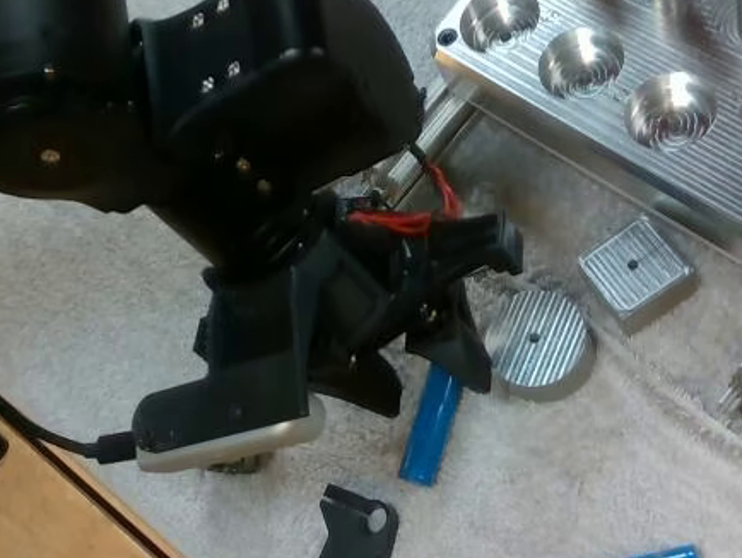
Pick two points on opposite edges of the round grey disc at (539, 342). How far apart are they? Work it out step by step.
Real size ≈ 5.3 cm
Edges: (526, 293), (554, 399)
Size in the image = √((554 − 526)² + (399 − 293)²) = 110 px
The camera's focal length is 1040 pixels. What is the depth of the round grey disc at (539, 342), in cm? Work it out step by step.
Distance = focal length × real size ÷ size in the image = 1040 × 5.3 ÷ 110 = 50.1 cm
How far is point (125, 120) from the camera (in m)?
0.322
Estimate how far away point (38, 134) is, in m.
0.314
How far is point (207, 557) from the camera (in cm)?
55.3
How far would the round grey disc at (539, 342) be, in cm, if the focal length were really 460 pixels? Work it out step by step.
Distance = focal length × real size ÷ size in the image = 460 × 5.3 ÷ 110 = 22.2 cm
